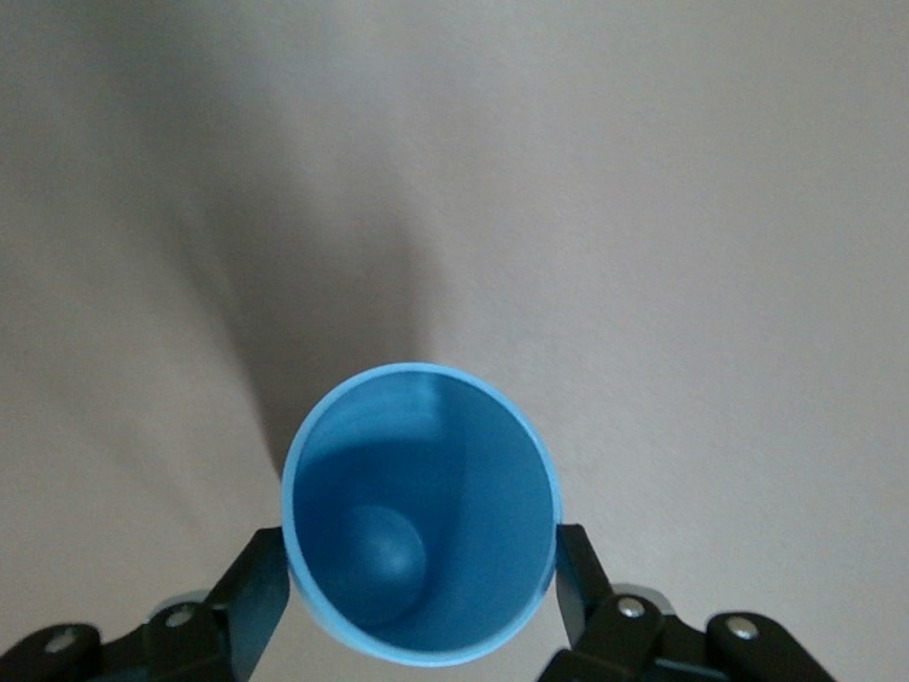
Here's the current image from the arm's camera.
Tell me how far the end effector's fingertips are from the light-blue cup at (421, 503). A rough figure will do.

Around 4 cm

